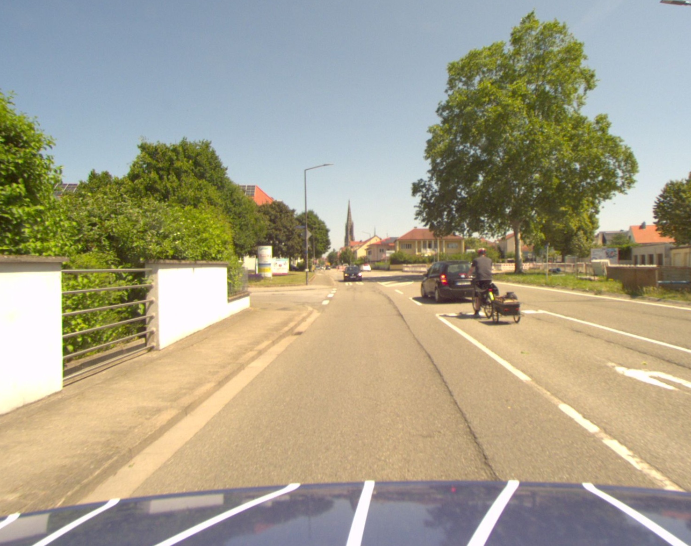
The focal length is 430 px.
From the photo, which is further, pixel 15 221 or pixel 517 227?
pixel 517 227

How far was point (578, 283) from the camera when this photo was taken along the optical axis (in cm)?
2204

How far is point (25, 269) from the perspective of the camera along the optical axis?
16.6ft

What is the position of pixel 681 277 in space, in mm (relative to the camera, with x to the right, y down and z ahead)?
(12421, 177, 14915)

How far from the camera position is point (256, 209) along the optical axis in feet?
154

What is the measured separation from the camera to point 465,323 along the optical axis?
11.3 m

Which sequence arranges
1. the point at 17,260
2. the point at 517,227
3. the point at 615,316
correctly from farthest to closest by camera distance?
the point at 517,227 → the point at 615,316 → the point at 17,260

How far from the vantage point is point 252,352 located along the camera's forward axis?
8.03m

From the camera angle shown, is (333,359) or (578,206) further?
(578,206)

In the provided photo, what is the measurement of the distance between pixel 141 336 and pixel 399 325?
621 centimetres

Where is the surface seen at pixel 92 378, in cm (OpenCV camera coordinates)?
(-338, 142, 599)

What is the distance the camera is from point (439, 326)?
10967 millimetres

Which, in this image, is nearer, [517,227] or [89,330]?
[89,330]

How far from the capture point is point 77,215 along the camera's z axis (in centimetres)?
800

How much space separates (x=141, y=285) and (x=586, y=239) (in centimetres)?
6234

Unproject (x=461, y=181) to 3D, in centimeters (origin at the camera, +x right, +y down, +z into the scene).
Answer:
(959, -749, 3411)

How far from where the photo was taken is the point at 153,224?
7881 millimetres

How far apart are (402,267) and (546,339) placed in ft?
222

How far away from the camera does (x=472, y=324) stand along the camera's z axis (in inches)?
434

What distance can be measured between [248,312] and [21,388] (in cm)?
1024

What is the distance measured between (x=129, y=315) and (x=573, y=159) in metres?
35.4

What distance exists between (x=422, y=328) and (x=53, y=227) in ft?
25.6

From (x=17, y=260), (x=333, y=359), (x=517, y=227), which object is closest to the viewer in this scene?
(x=17, y=260)
